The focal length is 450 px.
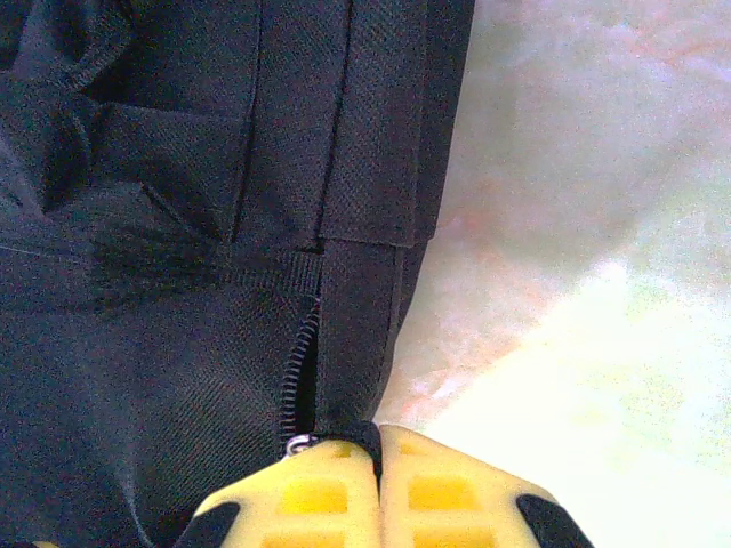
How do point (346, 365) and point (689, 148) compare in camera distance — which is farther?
point (689, 148)

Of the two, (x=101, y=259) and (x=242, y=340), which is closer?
(x=242, y=340)

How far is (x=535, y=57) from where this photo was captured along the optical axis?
155mm

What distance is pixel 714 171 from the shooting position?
134 mm

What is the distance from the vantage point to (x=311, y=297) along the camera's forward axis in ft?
0.386

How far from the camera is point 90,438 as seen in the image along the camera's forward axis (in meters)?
0.165

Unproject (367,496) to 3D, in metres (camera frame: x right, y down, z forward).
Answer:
(0.000, 0.032, 0.064)

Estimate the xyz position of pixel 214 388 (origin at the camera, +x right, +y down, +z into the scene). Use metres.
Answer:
(-0.044, 0.032, 0.126)

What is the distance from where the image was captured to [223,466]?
128 mm

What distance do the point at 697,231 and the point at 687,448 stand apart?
0.067 metres

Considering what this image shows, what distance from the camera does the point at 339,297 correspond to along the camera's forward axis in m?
0.100

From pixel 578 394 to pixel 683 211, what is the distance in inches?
2.64

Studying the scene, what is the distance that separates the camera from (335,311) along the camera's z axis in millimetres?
100

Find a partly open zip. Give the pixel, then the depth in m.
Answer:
[300, 383], 0.115 m

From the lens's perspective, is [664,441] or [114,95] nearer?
[664,441]

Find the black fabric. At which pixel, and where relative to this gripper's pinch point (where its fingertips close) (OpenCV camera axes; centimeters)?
(360, 388), offset (-0.4, -1.1, 0.8)

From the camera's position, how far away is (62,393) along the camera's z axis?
0.548 feet

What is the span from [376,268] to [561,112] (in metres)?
0.099

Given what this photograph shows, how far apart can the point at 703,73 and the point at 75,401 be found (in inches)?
9.48
